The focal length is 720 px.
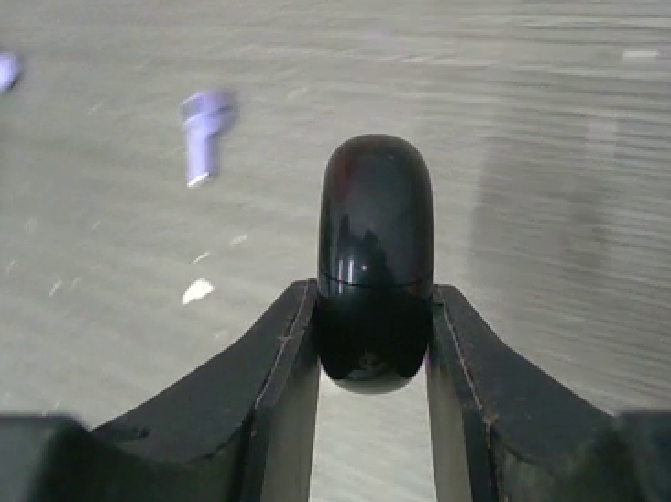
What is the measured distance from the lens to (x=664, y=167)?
0.589ft

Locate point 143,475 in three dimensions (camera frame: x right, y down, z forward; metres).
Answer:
(-0.012, 0.014, 0.045)

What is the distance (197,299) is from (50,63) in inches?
5.48

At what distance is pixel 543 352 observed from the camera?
196 millimetres

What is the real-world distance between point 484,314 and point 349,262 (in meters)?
0.09

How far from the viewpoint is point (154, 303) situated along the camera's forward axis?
281 millimetres

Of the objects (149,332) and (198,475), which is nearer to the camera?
(198,475)

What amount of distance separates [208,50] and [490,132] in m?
0.12

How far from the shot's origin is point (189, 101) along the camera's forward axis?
0.903 feet

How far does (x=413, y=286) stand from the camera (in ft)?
0.41

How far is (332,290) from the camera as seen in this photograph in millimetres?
124

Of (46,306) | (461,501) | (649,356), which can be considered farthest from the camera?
(46,306)

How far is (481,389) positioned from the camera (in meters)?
0.09

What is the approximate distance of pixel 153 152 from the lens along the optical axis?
28.6cm

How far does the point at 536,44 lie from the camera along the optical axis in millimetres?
200

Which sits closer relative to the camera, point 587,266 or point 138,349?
point 587,266

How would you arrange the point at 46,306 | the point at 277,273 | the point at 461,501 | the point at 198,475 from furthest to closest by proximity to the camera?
the point at 46,306 > the point at 277,273 > the point at 461,501 > the point at 198,475

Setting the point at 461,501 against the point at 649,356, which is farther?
the point at 649,356

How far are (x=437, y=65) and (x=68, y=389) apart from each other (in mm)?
203

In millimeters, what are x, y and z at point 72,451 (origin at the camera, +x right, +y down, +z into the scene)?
(-14, 11, 41)

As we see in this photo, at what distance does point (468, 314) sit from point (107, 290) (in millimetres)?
209

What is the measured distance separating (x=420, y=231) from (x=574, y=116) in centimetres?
9.1

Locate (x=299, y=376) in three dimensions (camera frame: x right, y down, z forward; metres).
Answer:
(-0.005, 0.019, 0.109)
